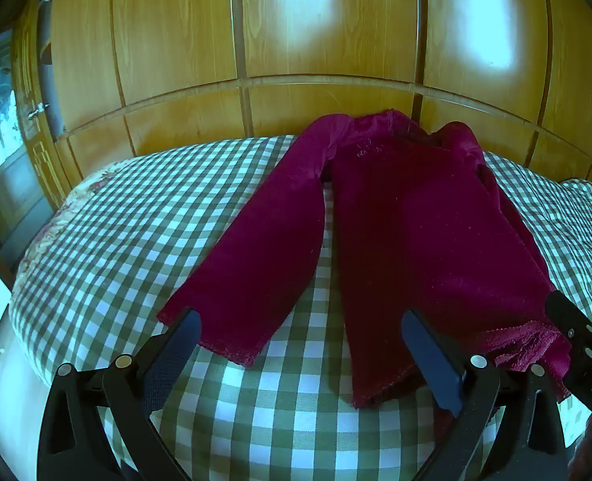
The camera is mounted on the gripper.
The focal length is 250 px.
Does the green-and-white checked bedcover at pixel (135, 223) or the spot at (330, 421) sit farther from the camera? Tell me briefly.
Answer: The green-and-white checked bedcover at pixel (135, 223), it's more distant.
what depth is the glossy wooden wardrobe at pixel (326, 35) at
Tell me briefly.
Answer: The camera is 37.4 cm from the glossy wooden wardrobe at pixel (326, 35).
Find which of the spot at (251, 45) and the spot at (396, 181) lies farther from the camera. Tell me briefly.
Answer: The spot at (251, 45) is more distant.
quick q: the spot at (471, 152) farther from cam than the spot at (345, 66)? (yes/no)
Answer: no
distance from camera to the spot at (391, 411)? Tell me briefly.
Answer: It's about 13.7 cm away.
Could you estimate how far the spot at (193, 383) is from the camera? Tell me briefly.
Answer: Approximately 16.1 cm.
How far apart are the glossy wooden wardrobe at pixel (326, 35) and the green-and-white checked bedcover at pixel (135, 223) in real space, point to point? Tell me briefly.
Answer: My estimate is 50.6 cm.
